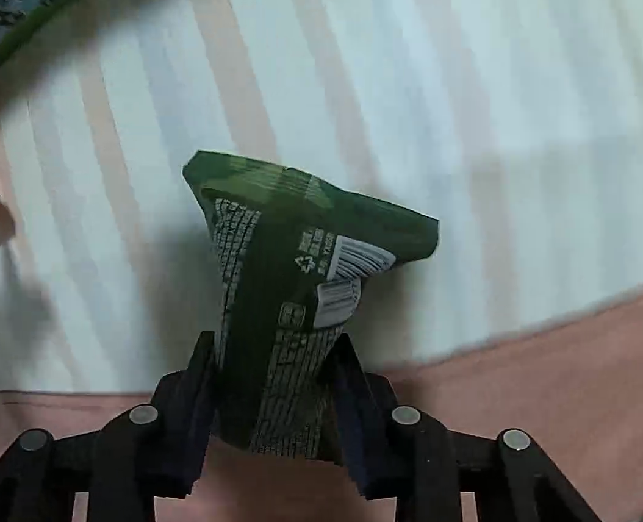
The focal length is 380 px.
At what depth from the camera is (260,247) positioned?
0.09 meters

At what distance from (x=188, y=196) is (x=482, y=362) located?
13.9cm

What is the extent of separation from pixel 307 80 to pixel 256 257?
73 millimetres

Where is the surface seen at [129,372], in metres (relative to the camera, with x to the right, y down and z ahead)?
(-0.095, 0.057, 0.167)

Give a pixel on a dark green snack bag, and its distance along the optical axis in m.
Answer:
(293, 272), 0.092 m

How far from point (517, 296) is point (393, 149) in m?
0.08

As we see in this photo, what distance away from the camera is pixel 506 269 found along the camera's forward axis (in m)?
0.14

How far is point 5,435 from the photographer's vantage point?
20.7 centimetres

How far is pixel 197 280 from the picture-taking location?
0.490 feet

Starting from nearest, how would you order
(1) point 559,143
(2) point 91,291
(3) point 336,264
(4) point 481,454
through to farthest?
1. (4) point 481,454
2. (3) point 336,264
3. (1) point 559,143
4. (2) point 91,291

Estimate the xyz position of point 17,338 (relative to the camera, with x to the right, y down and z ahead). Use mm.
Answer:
(-185, 50, 174)

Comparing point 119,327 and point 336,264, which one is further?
point 119,327

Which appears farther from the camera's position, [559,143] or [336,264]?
[559,143]

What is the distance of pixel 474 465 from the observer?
68 mm

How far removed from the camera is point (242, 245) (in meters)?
0.09

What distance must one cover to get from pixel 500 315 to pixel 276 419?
9.7 centimetres

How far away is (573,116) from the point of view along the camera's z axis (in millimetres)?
119

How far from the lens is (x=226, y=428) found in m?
0.11
